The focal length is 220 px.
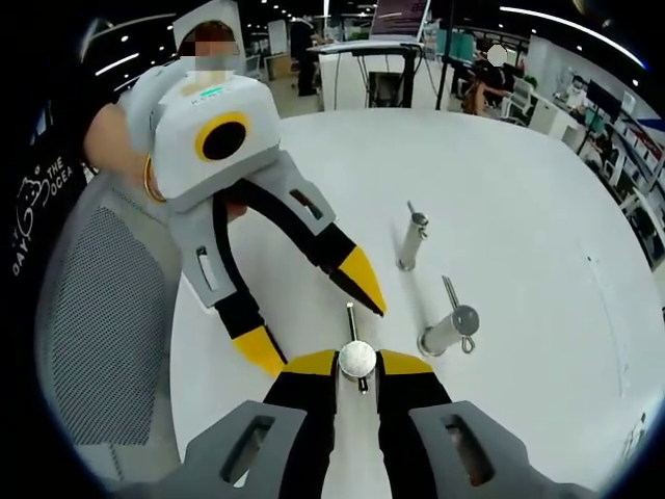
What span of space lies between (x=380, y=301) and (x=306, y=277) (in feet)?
0.28

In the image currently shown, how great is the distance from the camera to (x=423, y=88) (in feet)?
4.81

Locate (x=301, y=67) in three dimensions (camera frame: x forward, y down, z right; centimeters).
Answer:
(235.6, -280.2, -66.4)

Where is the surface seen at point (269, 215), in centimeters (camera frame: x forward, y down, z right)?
(13.5, -2.5, -5.0)

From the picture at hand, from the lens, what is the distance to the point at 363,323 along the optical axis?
17.4 centimetres

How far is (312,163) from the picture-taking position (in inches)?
11.94

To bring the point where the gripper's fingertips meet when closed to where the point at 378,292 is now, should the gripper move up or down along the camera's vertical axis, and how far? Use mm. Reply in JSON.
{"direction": "up", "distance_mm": 37}

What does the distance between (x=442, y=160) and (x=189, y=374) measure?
427 millimetres

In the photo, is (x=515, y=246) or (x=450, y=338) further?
(x=515, y=246)

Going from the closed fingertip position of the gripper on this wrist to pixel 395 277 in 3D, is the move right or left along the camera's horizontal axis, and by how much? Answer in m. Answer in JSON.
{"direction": "right", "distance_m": 0.041}

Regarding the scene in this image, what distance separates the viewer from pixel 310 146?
336 millimetres

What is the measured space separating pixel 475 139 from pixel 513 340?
39.9 cm

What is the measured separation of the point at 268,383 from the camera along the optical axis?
0.481 feet

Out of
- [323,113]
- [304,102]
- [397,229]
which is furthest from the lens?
[304,102]

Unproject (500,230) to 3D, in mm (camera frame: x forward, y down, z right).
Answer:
(223, -30, 190)

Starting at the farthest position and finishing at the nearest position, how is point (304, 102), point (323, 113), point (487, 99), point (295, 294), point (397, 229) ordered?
point (304, 102) > point (487, 99) > point (323, 113) > point (397, 229) > point (295, 294)

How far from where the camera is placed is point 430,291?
0.611 ft

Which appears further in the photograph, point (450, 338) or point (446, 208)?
point (446, 208)

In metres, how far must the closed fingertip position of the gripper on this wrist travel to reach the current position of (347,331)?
0.04

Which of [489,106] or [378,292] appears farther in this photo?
[489,106]

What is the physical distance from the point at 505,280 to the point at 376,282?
15.5cm

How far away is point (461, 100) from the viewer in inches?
63.45

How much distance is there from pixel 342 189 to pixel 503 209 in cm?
22.3

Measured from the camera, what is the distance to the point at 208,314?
0.18m

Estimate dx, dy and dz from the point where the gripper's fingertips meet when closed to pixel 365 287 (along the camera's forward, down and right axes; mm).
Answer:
(11, -41, 8)

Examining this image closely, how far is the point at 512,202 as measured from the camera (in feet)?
0.83

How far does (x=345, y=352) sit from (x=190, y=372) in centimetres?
16.2
